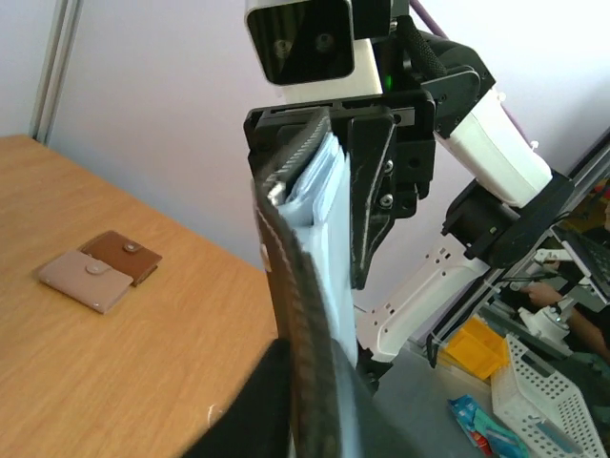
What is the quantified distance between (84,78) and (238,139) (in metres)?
0.35

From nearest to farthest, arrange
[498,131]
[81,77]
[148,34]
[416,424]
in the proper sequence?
1. [498,131]
2. [416,424]
3. [148,34]
4. [81,77]

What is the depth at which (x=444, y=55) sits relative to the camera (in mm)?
266

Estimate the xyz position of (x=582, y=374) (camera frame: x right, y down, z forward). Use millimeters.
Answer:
(1038, 547, 1367)

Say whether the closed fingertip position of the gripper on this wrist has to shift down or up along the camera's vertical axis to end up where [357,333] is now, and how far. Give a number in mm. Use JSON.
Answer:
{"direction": "down", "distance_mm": 118}

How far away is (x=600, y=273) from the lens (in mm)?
629

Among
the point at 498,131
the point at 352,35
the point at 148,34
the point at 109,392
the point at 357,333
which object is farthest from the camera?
the point at 148,34

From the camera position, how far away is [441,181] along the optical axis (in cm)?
75.6

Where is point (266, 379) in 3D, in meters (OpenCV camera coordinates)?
(-0.007, 0.029, 0.070)

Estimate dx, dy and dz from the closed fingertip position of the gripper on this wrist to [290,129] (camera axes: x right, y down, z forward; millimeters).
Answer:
(-6, -81, 86)

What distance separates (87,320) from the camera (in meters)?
0.51

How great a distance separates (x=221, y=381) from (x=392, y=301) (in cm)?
27.2

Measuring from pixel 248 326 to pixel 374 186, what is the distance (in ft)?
1.81

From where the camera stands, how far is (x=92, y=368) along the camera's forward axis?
0.46 metres

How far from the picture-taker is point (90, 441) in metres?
0.40

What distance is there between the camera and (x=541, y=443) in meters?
0.75

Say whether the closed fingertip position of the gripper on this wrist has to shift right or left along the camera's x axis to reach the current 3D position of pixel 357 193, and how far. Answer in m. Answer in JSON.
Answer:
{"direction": "right", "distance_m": 0.023}

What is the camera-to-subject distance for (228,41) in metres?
0.71

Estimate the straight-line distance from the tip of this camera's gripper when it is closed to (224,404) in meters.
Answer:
0.48

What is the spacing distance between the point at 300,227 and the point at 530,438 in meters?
0.93

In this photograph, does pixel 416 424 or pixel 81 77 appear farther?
pixel 81 77

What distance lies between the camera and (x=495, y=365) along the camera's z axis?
0.88m

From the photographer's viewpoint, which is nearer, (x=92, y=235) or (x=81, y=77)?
(x=92, y=235)

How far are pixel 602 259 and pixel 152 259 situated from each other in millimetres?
797

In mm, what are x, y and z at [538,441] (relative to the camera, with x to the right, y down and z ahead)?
(481, 438, 753)

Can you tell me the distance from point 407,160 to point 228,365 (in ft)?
1.55

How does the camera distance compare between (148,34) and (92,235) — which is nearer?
(92,235)
